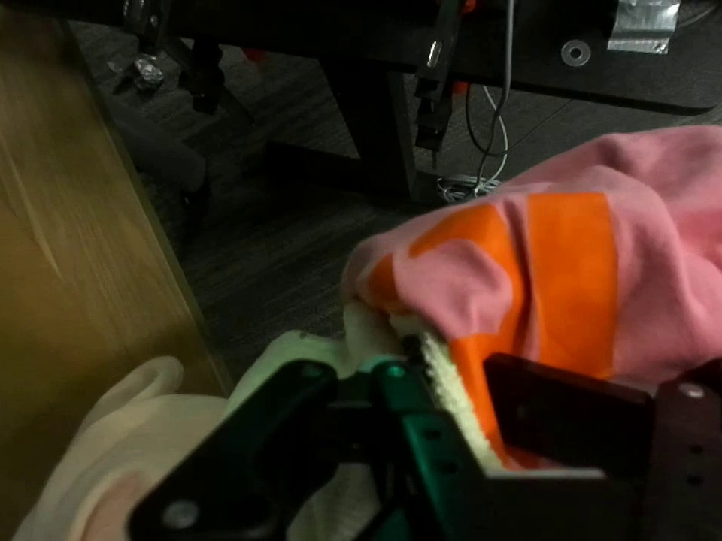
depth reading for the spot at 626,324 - 6 inches.
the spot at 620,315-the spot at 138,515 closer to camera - The spot at 138,515.
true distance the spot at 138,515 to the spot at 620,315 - 5 inches.
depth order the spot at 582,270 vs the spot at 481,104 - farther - The spot at 481,104.
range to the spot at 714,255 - 6 inches.
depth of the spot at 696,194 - 6 inches.
